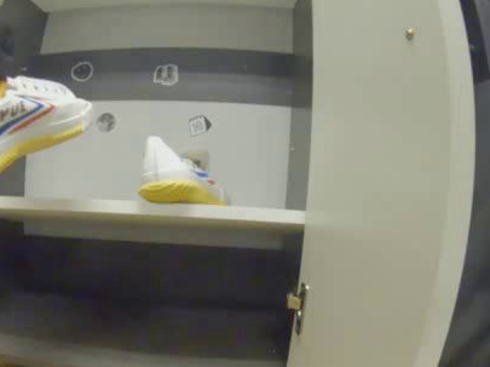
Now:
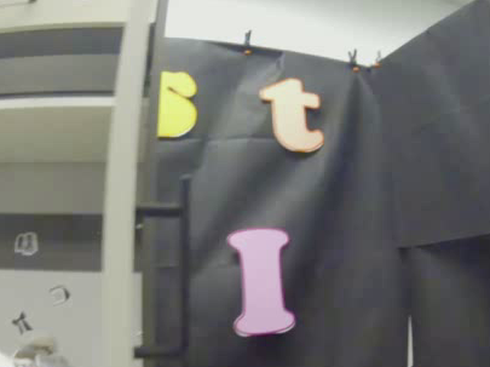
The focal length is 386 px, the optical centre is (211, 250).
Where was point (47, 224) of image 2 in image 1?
[188, 57]
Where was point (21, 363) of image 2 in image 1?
[184, 160]
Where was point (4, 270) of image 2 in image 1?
[138, 102]
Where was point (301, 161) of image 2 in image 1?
hidden
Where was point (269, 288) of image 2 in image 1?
hidden
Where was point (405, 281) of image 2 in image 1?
out of view
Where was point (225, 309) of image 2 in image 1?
hidden
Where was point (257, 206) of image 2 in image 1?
hidden
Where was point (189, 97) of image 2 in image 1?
out of view
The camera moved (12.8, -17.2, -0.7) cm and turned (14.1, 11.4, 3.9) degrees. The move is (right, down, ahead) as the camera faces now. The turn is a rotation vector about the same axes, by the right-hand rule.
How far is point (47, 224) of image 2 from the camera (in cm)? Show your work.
In image 1: (188, 57)
Lens distortion: too large to triangulate
Depth ≈ 69.7 cm
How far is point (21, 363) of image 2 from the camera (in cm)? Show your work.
In image 1: (184, 160)
Lens distortion: too large to triangulate
Depth ≈ 44.5 cm
